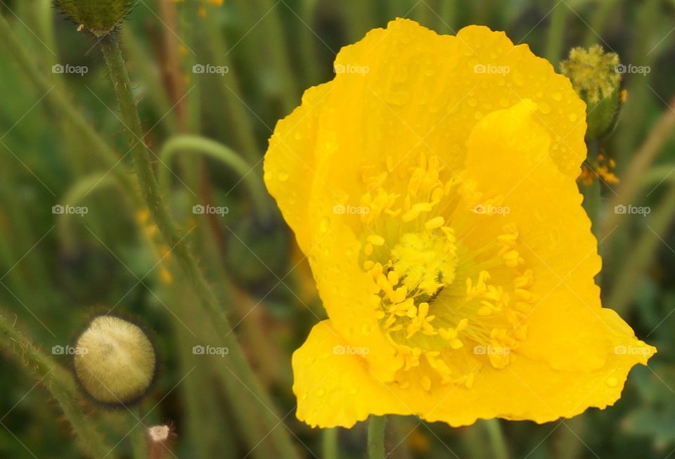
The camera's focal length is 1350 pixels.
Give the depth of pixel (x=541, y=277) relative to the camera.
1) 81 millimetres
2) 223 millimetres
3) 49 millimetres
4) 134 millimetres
2)
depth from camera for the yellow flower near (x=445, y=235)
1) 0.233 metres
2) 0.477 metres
1)
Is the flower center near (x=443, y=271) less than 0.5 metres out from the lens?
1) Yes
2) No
1)
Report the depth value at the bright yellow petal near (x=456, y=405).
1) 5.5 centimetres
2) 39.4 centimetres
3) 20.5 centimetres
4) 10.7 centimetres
3)
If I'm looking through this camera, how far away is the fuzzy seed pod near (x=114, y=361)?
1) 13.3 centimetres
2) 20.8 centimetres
2)
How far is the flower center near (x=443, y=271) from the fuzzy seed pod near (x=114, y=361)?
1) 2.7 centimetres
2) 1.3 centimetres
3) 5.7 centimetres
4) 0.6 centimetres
3)
